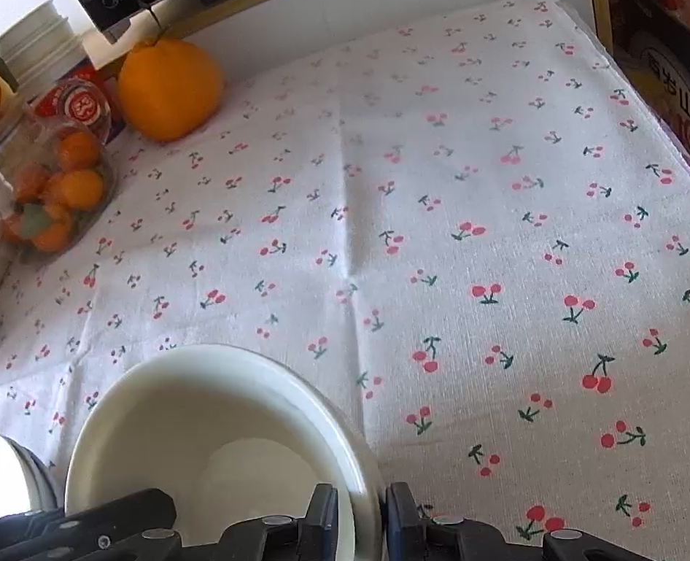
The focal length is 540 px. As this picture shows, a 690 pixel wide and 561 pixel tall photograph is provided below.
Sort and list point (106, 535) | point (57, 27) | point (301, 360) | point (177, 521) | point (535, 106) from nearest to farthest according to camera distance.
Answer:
point (106, 535) → point (177, 521) → point (301, 360) → point (535, 106) → point (57, 27)

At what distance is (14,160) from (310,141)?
0.811 ft

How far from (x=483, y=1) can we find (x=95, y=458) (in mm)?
498

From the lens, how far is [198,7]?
1.583 feet

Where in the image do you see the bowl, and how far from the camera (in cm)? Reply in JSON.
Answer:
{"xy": [208, 437], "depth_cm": 16.7}

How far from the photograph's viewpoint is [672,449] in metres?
0.17

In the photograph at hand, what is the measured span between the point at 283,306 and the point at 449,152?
5.49 inches

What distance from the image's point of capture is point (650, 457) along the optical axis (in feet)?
0.56

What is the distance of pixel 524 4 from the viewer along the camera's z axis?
0.42 meters

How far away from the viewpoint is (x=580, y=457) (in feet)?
0.60

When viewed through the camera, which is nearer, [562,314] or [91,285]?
[562,314]

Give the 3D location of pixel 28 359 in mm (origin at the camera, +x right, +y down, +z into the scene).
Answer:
(-237, 50, 355)

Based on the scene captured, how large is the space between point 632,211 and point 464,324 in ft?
0.34

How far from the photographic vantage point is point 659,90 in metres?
0.61

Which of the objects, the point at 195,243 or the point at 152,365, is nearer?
the point at 152,365

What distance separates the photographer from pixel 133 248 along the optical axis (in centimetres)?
38.3

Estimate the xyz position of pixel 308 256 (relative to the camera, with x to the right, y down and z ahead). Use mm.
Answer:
(-20, -14, 308)

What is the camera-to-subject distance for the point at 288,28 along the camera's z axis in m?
0.49
